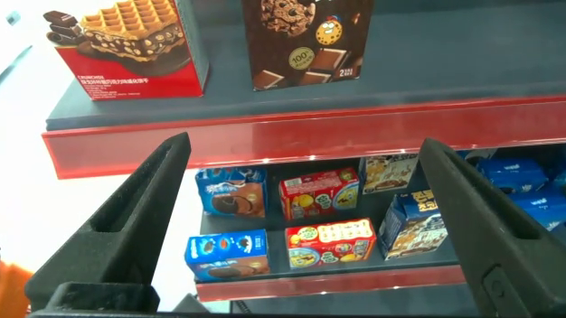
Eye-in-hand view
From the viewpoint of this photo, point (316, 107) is 8.9 inches away.
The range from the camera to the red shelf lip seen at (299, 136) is 8.8 inches.
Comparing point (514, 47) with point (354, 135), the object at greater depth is point (514, 47).
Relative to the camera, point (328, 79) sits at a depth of 9.2 inches.
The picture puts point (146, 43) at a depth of 7.7 inches.
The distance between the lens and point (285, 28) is 7.8 inches.
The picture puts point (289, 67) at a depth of 8.7 inches.
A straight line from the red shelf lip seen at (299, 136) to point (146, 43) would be 4.8 inches long.
